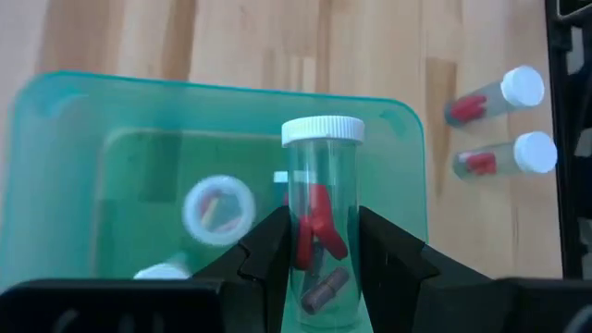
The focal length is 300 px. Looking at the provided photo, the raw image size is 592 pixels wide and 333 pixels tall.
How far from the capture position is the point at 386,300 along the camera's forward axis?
0.07 meters

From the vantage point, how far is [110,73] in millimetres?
193

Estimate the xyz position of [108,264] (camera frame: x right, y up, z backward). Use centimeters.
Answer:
(-11.6, -5.8, -18.2)

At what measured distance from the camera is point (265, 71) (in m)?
0.22

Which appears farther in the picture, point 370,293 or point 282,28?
point 282,28

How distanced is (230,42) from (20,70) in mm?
130

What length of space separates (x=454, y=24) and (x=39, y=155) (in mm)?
332

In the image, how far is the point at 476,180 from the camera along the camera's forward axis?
0.25 metres

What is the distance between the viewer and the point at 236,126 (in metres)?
0.21

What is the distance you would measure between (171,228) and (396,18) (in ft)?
0.79

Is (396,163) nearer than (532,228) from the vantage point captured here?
Yes

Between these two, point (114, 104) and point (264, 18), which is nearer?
point (114, 104)

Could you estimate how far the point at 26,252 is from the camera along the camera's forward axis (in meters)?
0.17

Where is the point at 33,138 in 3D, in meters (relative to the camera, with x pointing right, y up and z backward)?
(-0.160, 0.019, -0.180)

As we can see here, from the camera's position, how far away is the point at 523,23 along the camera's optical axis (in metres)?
0.28

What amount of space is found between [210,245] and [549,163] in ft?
0.77

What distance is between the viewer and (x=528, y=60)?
0.28 meters

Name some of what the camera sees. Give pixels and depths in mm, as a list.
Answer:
- bin (92, 121): 188 mm
- bottle (319, 221): 87 mm
